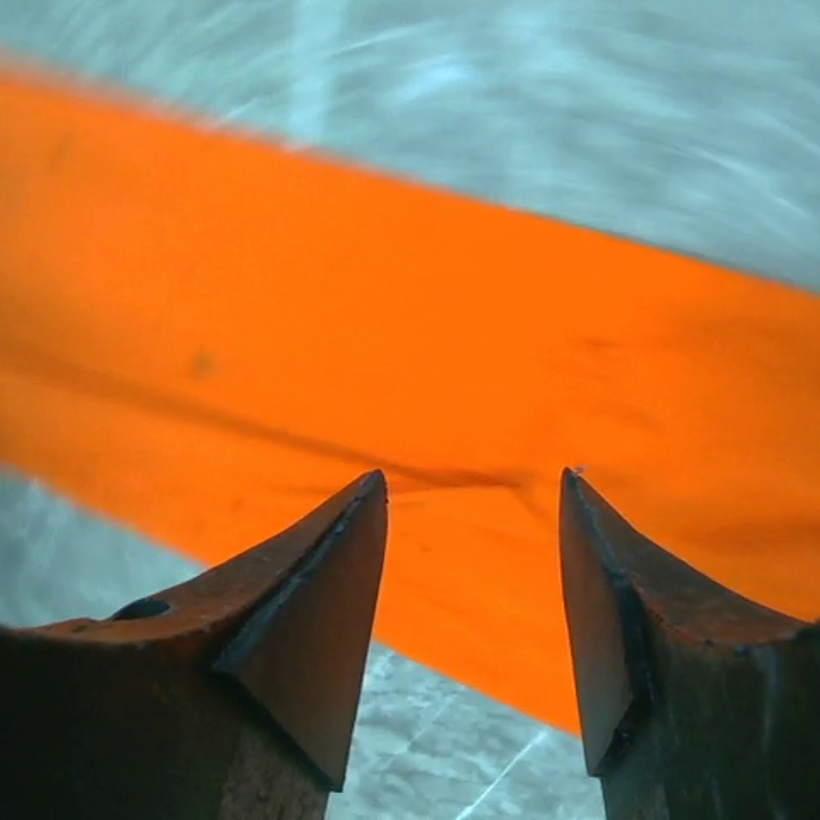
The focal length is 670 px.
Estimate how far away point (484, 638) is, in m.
0.295
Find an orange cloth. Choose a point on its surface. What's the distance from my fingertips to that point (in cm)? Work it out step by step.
Where the fingertips would meet: pixel (469, 490), depth ≈ 14.9 cm
Orange cloth: pixel (200, 325), depth ≈ 32.0 cm
Forward = object depth − fingertip depth = 32.0 − 14.9 = 17.1 cm
Right of the fingertips ≈ -13.5 cm
Down from the fingertips ≈ -5.7 cm
Distance = √(forward² + right² + down²) = √(17.1² + (-13.5)² + (-5.7)²) = 22.5 cm
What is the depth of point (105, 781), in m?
0.051
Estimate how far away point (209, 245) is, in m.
0.315
